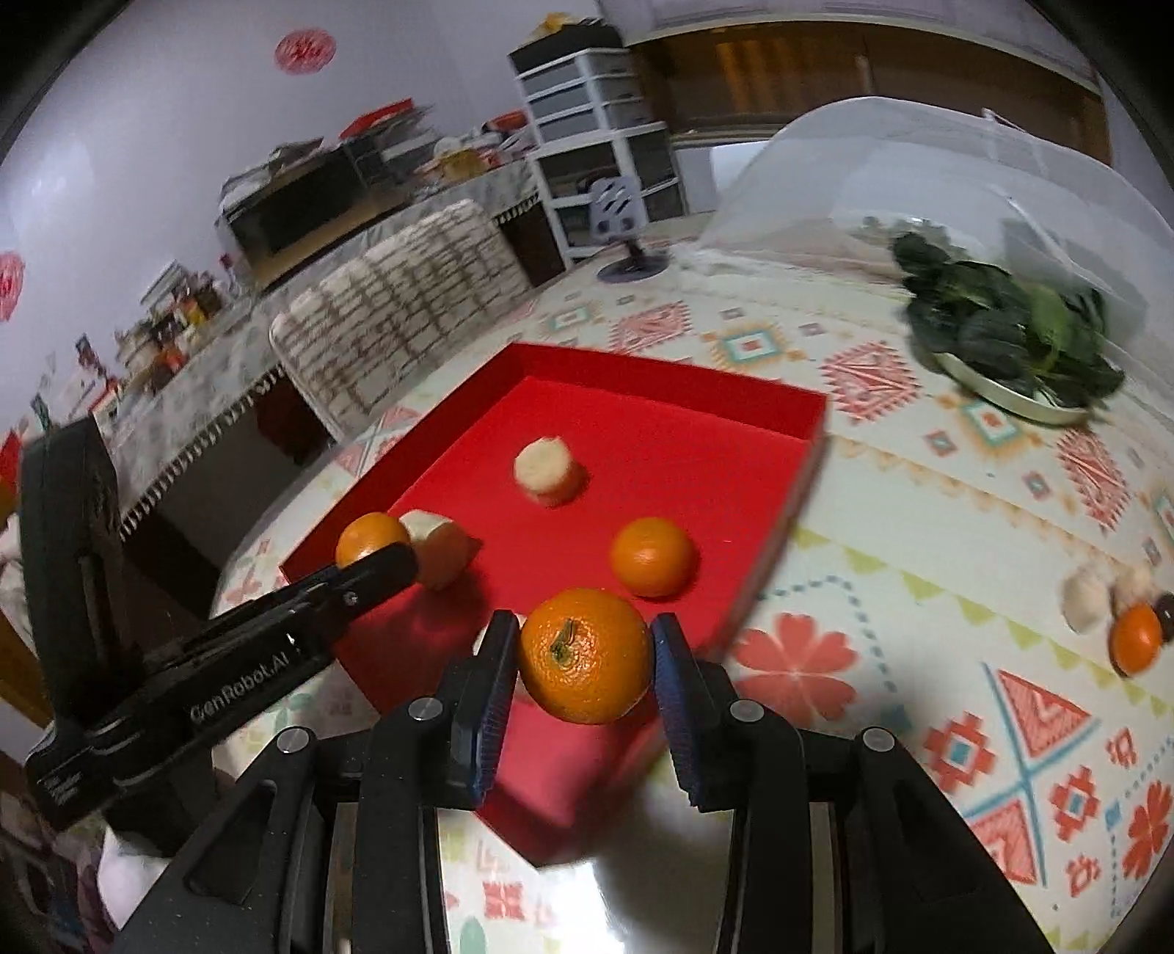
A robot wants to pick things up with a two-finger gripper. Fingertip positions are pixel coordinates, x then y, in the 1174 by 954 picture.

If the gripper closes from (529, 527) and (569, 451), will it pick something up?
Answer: Yes

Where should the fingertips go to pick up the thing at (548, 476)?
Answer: [[508, 508], [599, 464]]

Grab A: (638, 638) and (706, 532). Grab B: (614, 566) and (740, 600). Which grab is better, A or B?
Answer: A

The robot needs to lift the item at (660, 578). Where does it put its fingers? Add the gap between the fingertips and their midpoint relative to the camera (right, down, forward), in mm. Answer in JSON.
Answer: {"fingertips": [[594, 591], [720, 554]], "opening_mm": 58, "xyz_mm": [34, 29, 193]}

